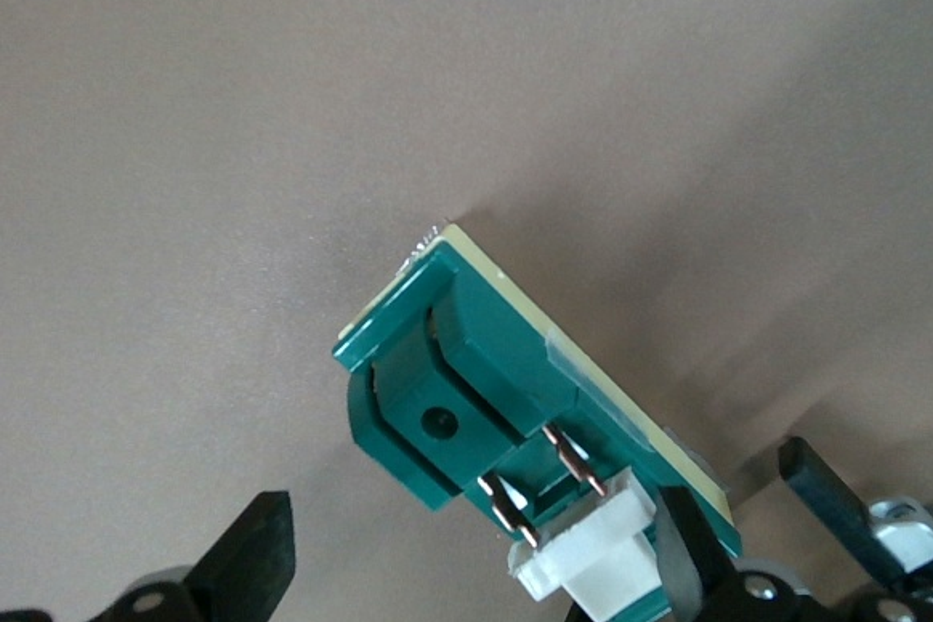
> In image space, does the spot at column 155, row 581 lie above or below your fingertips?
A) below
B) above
A)
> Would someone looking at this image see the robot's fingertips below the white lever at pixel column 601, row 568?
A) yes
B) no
B)
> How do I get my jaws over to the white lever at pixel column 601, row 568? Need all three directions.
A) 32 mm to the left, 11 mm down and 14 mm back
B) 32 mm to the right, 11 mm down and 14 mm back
B)
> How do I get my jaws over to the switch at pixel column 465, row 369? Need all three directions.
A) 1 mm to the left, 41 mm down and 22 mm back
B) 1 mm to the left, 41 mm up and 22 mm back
B)
